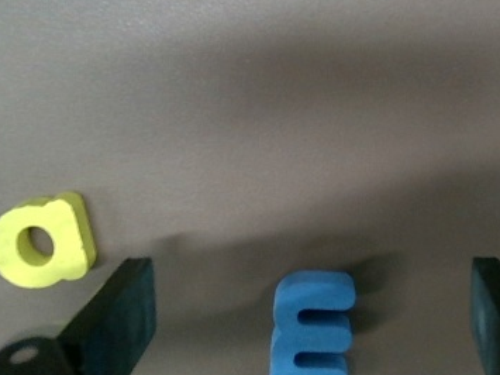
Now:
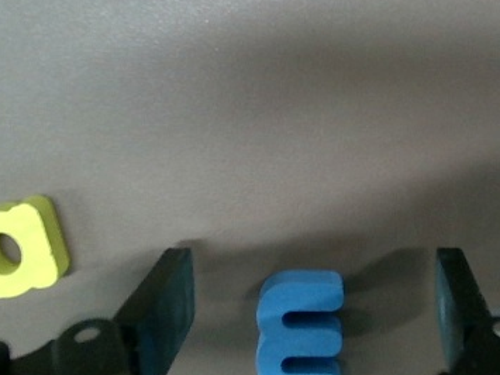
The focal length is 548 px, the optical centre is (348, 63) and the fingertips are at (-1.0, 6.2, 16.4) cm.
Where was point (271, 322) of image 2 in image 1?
[286, 318]
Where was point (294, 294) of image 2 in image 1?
[309, 293]
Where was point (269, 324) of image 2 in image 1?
[285, 320]
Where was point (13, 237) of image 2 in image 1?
[47, 231]
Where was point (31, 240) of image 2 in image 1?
[64, 234]
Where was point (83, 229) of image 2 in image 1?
[112, 225]
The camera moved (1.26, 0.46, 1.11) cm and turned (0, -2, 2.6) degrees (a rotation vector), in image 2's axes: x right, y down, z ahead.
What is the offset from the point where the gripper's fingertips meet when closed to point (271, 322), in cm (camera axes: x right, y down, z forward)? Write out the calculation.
In image 1: (286, 318)
Lens distortion: small
With the camera's turn undone = (286, 318) rotated by (0, 2, -2.6) degrees = (317, 319)
Disparity in x = 317 − 271 = 46 px
Pixels from centre = 317 − 348 = -31 px
Depth = (focal length × move right − pixels from centre × move ahead) / disparity = (548 × 1.26 − (-31) × 1.11) / 46 = (690.48 − (-34.41)) / 46 = 724.89 / 46 = 15.8 cm
Right of the camera = (x − centre x) × depth / focal length = (271 − 348) × 15.8 / 548 = -2.2 cm
Down from the camera = (y − centre y) × depth / focal length = (322 − 63) × 15.8 / 548 = 7.5 cm
From the fingertips = (right, down, depth) − fingertips = (-2.2, 7.5, 15.8) − (-1.0, 6.2, 16.4) = (-1.2, 1.3, -0.6) cm
Between the fingers? maybe
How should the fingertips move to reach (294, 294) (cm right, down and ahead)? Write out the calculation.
In image 1: (309, 293)
Lens distortion: small
With the camera's turn undone = (309, 293) rotated by (0, 2, -2.6) degrees = (339, 294)
Disparity in x = 339 − 294 = 45 px
Pixels from centre = 339 − 348 = -9 px
Depth = (focal length × move right − pixels from centre × move ahead) / disparity = (548 × 1.26 − (-9) × 1.11) / 45 = (690.48 − (-9.99)) / 45 = 700.47 / 45 = 15.6 cm
Right of the camera = (x − centre x) × depth / focal length = (294 − 348) × 15.6 / 548 = -1.5 cm
Down from the camera = (y − centre y) × depth / focal length = (294 − 63) × 15.6 / 548 = 6.6 cm
From the fingertips = (right, down, depth) − fingertips = (-1.5, 6.6, 15.6) − (-1.0, 6.2, 16.4) = (-0.5, 0.4, -0.8) cm
Between the fingers? yes
